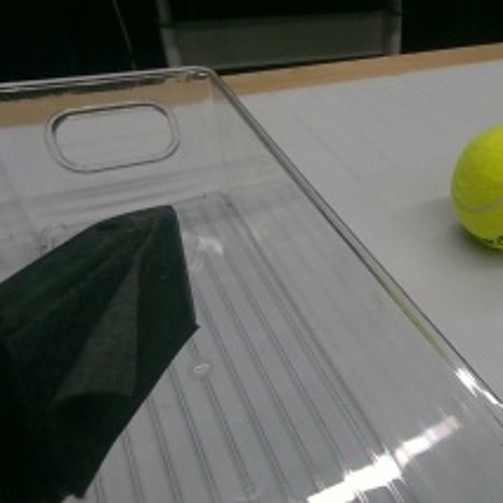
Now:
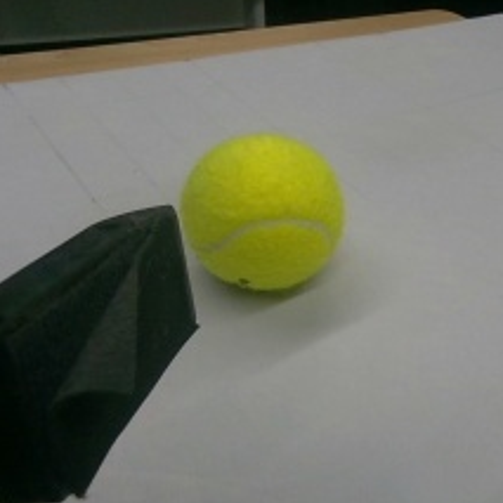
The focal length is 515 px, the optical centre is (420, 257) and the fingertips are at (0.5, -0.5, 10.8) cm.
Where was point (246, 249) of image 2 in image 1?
out of view
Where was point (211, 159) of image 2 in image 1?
[486, 139]
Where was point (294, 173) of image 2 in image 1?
out of view
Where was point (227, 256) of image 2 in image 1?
[496, 215]
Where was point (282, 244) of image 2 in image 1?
out of view
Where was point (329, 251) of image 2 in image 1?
out of view
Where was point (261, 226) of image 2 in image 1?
out of view
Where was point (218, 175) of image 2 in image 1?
[496, 151]
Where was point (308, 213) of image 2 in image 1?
out of view
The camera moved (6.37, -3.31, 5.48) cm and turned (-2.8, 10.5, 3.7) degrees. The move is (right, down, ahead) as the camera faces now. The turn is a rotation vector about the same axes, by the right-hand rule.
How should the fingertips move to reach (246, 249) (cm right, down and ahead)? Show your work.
Match in image 1: out of view, so can't triangulate
Depth by eye ≈ 19.9 cm
Right of the camera = (x - centre x) · depth / focal length = (246 - 420) · 19.9 / 515 = -6.7 cm
Down from the camera = (y - centre y) · depth / focal length = (249 - 257) · 19.9 / 515 = -0.3 cm
From the fingertips = (right, down, depth) - fingertips = (-6.7, -0.3, 19.9) - (0.5, -0.5, 10.8) = (-7.2, 0.2, 9.1) cm
Would closing now pinch that exact spot? no
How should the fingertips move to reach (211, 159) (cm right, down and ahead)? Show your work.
Match in image 1: (486, 139)
Lens distortion: small
Corrected for the turn = (486, 139) rotated by (2.8, -10.5, -3.7) degrees = (383, 112)
Disparity in x = 383 - 211 = 172 px
Pixels from centre = 383 - 420 = -37 px
Depth = (focal length · move right - pixels from centre · move ahead) / disparity = (515 · 6.37 - (-37) · 5.48) / 172 = (3280.55 - (-202.76)) / 172 = 3483.31 / 172 = 20.3 cm
Right of the camera = (x - centre x) · depth / focal length = (211 - 420) · 20.3 / 515 = -8.2 cm
Down from the camera = (y - centre y) · depth / focal length = (159 - 257) · 20.3 / 515 = -3.9 cm
From the fingertips = (right, down, depth) - fingertips = (-8.2, -3.9, 20.3) - (0.5, -0.5, 10.8) = (-8.7, -3.4, 9.5) cm
Would closing now pinch that exact spot? no
